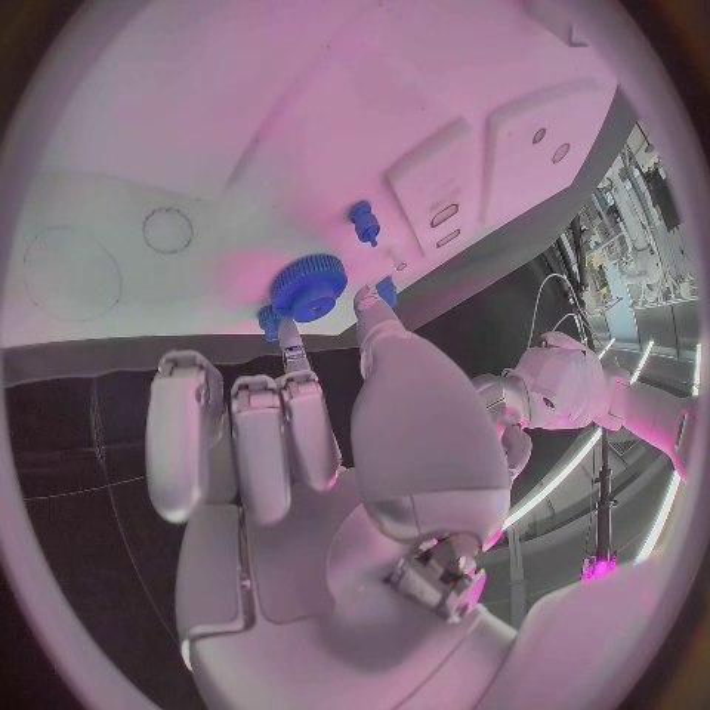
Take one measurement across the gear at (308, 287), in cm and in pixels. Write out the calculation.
Physical size ~ 5.8 cm
Opposite edges: (269, 287), (345, 287)
Size in the image = 345 - 269 = 76 px
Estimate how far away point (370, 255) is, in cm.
15.8
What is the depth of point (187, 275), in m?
0.087
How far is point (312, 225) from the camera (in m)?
0.105
